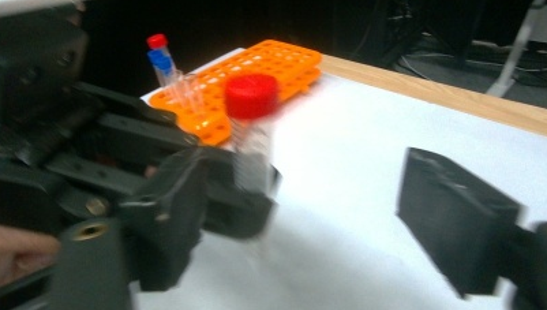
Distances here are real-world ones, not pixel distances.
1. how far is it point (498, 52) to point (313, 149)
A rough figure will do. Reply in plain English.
A straight line from point (498, 52) to point (313, 149) would be 198 cm long.
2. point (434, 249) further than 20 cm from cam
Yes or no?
no
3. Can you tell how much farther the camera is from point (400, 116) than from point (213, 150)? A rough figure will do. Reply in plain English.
The range offset of point (400, 116) beyond point (213, 150) is 25 cm.
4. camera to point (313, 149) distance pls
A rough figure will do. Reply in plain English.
The camera is separated from point (313, 149) by 36 cm.
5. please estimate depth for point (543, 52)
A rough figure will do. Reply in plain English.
Relative to the camera, point (543, 52) sits at a depth of 163 cm.
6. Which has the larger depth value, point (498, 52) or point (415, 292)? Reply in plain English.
Of point (498, 52) and point (415, 292), the more remote from the camera is point (498, 52).
